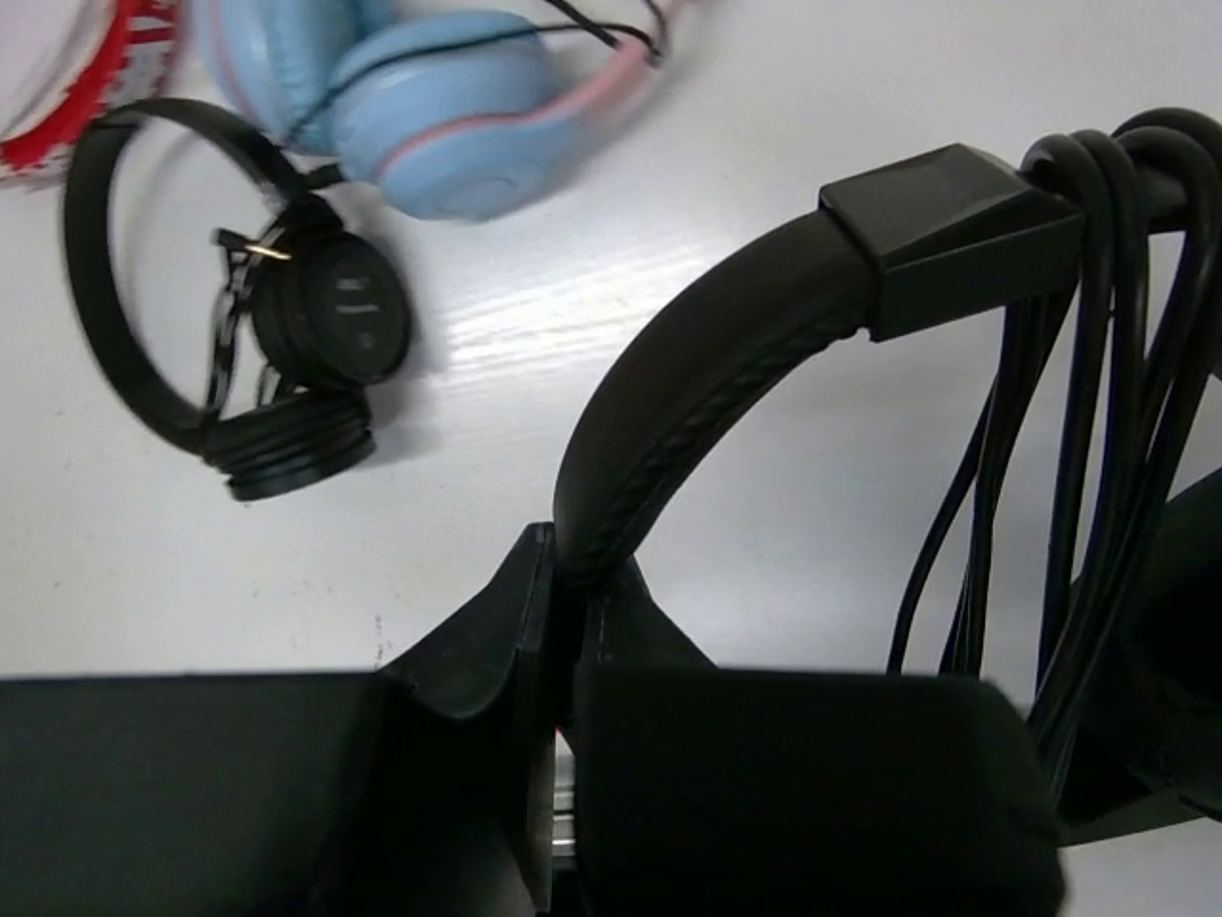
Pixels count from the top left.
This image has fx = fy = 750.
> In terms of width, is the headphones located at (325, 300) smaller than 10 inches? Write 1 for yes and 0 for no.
1
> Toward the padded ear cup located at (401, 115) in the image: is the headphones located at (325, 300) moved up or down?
up
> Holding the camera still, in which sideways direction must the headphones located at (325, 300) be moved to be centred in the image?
right
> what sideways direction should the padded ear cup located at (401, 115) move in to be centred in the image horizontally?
right
